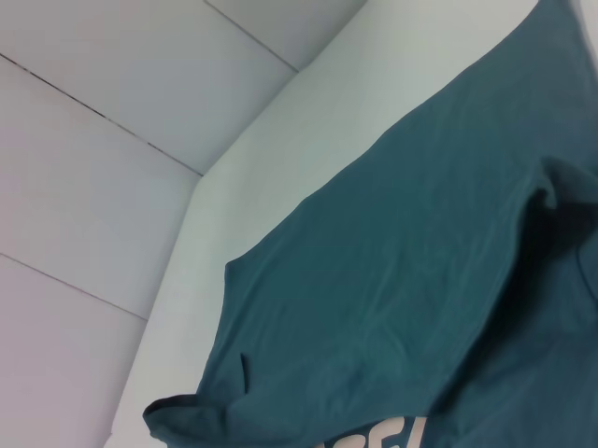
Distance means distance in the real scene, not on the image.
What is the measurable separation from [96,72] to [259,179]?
43.5cm

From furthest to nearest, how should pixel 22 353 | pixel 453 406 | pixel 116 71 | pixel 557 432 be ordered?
pixel 116 71 > pixel 22 353 > pixel 453 406 > pixel 557 432

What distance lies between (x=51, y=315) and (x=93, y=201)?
247 mm

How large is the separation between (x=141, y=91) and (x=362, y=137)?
2.062ft

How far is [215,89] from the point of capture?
1.12 m

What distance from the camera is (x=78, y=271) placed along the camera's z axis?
102.8cm

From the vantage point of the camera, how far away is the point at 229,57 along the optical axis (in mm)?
1060

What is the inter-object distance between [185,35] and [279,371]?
2.320 feet

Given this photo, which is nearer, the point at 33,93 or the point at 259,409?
the point at 259,409

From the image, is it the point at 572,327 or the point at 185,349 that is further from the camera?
the point at 185,349

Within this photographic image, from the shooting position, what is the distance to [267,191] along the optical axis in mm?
871

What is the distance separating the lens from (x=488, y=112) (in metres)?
0.49

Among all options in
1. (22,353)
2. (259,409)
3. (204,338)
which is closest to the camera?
(259,409)

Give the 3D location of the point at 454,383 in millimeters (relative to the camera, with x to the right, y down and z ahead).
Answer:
(91, 96, 348)

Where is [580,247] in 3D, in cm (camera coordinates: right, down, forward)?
(15.8, 1.3, 32.8)

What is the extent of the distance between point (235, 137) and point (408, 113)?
65.2 centimetres

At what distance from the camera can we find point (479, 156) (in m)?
0.47

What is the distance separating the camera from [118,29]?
3.412 ft

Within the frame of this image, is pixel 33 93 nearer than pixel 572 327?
No

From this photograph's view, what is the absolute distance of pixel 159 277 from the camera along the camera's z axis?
3.674 feet

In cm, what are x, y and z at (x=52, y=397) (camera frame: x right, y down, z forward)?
(-39.9, 27.1, 90.5)

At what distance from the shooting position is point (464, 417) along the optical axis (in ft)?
1.13

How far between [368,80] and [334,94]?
0.10 m
